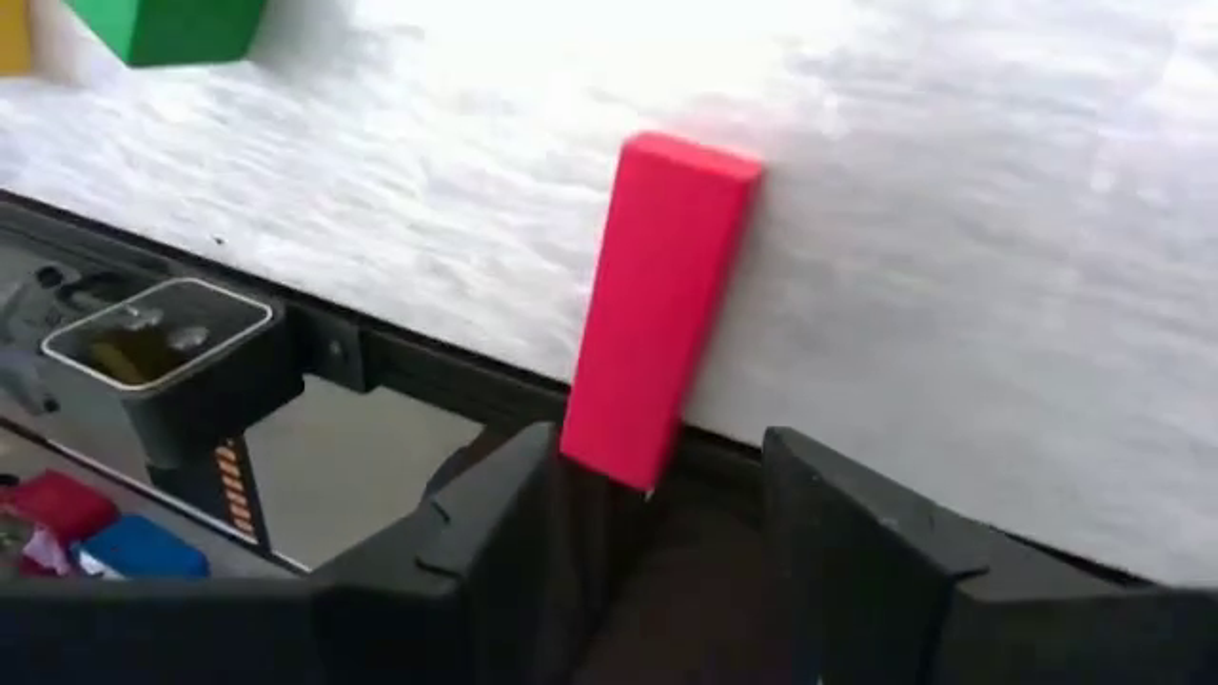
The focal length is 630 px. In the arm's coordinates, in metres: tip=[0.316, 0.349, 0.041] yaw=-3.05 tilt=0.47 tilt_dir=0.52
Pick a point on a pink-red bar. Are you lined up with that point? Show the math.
Pink-red bar: pixel (657, 307)
Where the gripper would land: (730, 345)
Error right in the image ≈ -0.013 m
Error up in the image ≈ 0.014 m
Image right, in the arm's axes = (cos(yaw), sin(yaw)) = (cos(-3.05), sin(-3.05)) = (-0.996, -0.091)
Image up, in the arm's axes = (-sin(yaw), cos(yaw)) = (0.091, -0.996)
Move = error right * image right + error up * image up = -0.013 * (-0.996, -0.091) + 0.014 * (0.091, -0.996) = (0.014, -0.013) m
New position = tip + move = (0.316, 0.349) + (0.014, -0.013) = (0.330, 0.336) m
Distance to move = sqrt(0.014^2 + (-0.013)^2) = 0.019 m
Lined up (within 0.02 m)? 0.019 < 0.02, so yes
